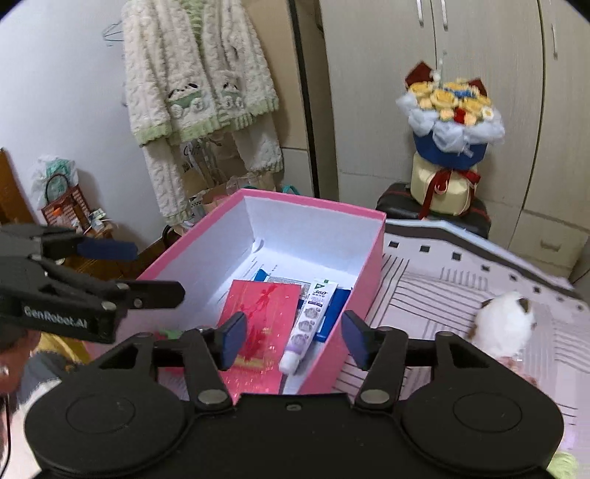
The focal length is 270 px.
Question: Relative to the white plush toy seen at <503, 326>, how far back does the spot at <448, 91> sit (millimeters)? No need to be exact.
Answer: 260 mm.

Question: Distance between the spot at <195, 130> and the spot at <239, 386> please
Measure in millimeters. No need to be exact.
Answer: 814 mm.

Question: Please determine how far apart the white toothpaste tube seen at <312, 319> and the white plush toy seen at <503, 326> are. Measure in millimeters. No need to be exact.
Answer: 207 mm.

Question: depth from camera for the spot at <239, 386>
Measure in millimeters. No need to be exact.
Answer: 255 mm.

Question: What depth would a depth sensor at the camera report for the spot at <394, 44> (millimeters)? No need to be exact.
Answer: 596 mm.

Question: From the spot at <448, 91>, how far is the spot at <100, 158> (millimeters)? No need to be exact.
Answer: 1448 mm.

